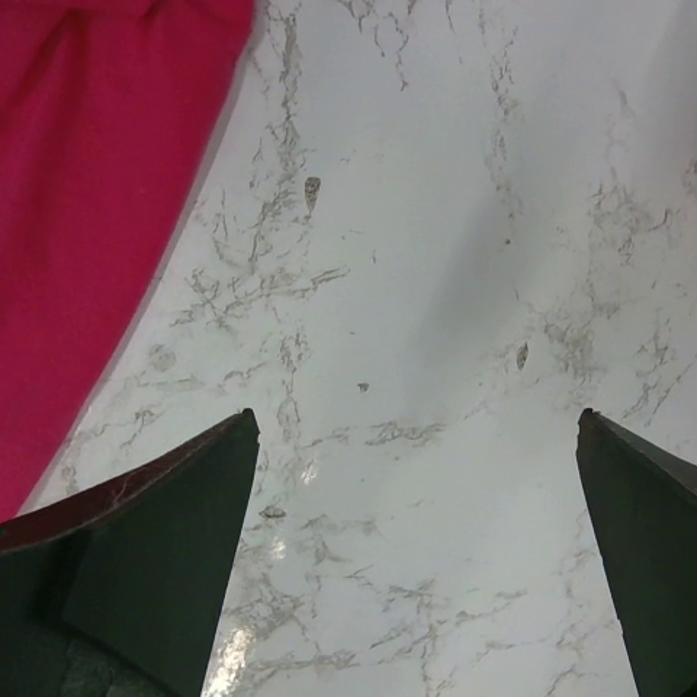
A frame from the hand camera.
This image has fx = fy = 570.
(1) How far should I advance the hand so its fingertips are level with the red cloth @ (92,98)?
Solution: 147 mm
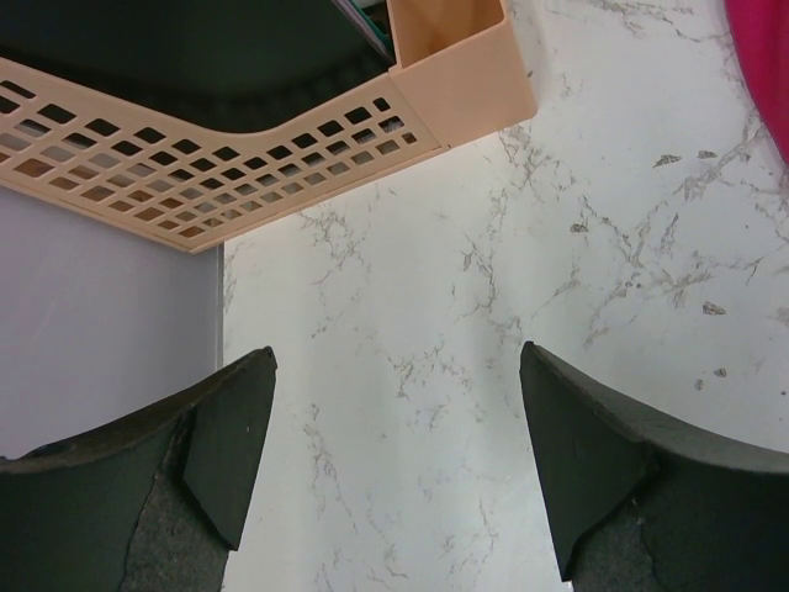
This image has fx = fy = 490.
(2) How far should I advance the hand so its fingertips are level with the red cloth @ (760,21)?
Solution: 208 mm
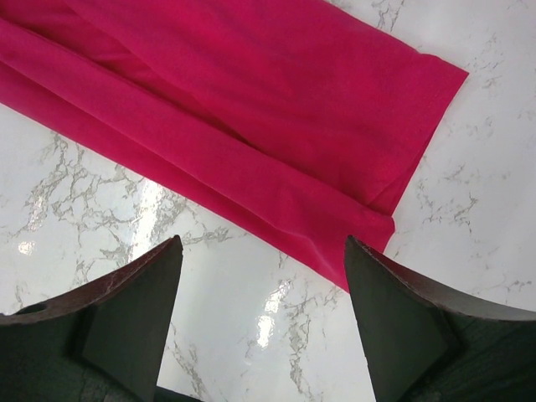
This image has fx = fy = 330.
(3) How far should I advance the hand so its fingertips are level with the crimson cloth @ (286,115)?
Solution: 144 mm
